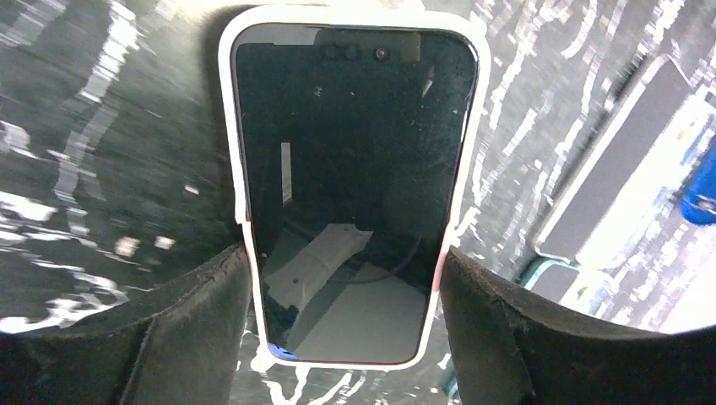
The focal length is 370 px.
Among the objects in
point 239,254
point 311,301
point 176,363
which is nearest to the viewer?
point 176,363

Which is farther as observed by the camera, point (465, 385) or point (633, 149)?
point (633, 149)

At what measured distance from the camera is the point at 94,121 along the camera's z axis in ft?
0.34

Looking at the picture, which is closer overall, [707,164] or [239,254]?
[239,254]

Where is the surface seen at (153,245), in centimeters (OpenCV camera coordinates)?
(-7.1, 1.4, 13.0)

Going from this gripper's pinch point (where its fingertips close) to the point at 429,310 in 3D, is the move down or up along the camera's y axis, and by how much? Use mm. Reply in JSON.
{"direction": "down", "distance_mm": 26}

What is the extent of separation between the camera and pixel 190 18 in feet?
0.34

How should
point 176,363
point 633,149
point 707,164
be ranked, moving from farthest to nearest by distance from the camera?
point 707,164 > point 633,149 > point 176,363

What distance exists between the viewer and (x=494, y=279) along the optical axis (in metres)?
0.10

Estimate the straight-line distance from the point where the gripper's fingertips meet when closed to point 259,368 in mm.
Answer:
87

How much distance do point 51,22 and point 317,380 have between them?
202 mm

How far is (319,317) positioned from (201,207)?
0.212 feet

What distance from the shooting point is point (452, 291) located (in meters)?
0.12

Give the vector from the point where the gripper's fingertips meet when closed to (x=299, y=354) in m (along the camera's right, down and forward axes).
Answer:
(-0.021, 0.049, 0.013)

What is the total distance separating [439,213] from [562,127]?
0.14 metres

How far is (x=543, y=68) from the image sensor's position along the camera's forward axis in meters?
0.19

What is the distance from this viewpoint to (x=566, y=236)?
28.1 cm

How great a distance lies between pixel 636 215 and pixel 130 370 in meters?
0.41

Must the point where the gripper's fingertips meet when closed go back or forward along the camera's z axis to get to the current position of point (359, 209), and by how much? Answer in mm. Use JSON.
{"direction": "back", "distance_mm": 23}

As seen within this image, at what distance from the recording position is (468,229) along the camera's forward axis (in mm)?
219

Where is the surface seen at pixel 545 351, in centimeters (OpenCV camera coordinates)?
(3.4, 2.6, 6.4)

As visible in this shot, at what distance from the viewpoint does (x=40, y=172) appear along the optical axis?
0.341ft

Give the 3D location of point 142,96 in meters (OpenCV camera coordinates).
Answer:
(-0.062, -0.033, 0.108)

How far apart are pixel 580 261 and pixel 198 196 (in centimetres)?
32.9

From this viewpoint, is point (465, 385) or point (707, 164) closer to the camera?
point (465, 385)

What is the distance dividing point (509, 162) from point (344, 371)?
0.16 m

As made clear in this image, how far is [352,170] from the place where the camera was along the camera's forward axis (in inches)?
4.71
